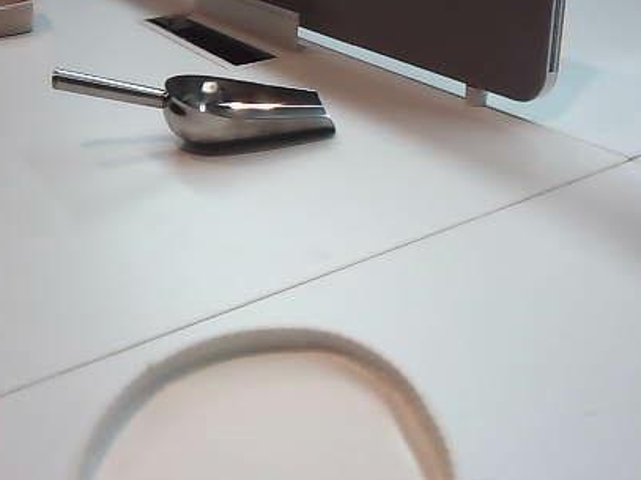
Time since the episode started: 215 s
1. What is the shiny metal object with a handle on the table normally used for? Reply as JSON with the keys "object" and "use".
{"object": "metal scoop", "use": "scooping up loose dry goods such as ice, grain or flour"}
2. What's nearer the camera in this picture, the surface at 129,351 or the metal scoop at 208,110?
The surface at 129,351
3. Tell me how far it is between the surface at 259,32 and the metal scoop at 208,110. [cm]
46.3cm
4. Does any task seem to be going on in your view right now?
None clear; the objects are just resting
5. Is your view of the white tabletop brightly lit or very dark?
Brightly lit
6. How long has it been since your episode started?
215 seconds
